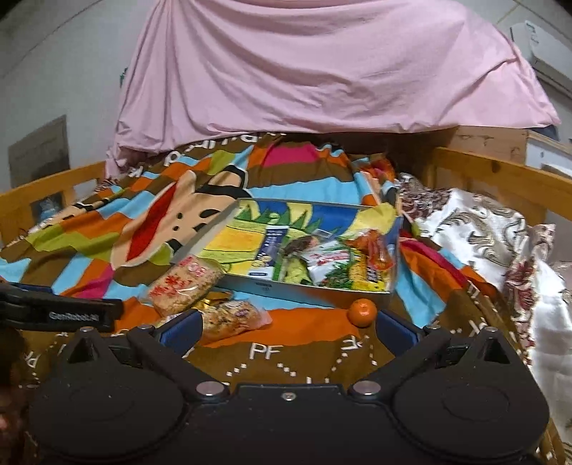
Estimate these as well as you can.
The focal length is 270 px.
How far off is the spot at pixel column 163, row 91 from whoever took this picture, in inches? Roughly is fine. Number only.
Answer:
34
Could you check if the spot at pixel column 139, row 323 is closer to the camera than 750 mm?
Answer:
yes
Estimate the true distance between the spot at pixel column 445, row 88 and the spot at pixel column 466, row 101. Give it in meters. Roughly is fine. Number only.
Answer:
0.07
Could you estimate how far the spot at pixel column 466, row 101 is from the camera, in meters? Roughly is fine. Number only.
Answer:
0.52
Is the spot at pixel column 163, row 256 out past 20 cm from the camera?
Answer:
yes
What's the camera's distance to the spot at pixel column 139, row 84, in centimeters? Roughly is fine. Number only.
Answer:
81
